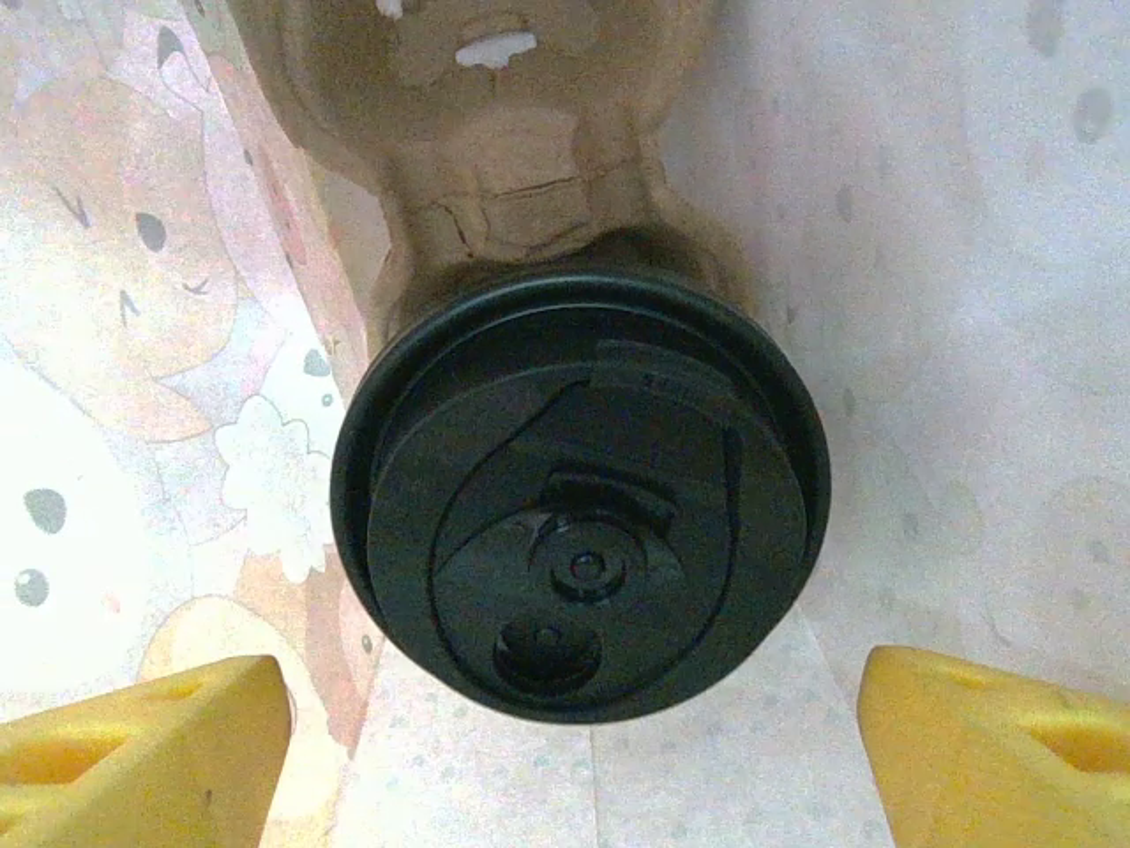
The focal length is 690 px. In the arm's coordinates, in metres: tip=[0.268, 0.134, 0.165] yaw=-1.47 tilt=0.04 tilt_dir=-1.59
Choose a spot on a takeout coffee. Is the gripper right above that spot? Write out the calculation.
Takeout coffee: pixel (583, 530)
Going straight down, the gripper lands at: (567, 579)
Gap right in the picture ~ 0.003 m
Gap up in the picture ~ 0.010 m
Picture right, in the arm's axes = (cos(yaw), sin(yaw)) = (cos(-1.47), sin(-1.47)) = (0.101, -0.995)
Picture up, in the arm's axes = (-sin(yaw), cos(yaw)) = (0.995, 0.101)
Move = gap right * picture right + gap up * picture up = 0.003 * (0.101, -0.995) + 0.010 * (0.995, 0.101) = (0.010, -0.002) m
New position = tip + move = (0.268, 0.134) + (0.010, -0.002) = (0.278, 0.132) m
Distance to move = sqrt(0.010**2 + (-0.002)**2) = 0.010 m
Lined up (within 0.02 m)? 0.010 < 0.02, so yes
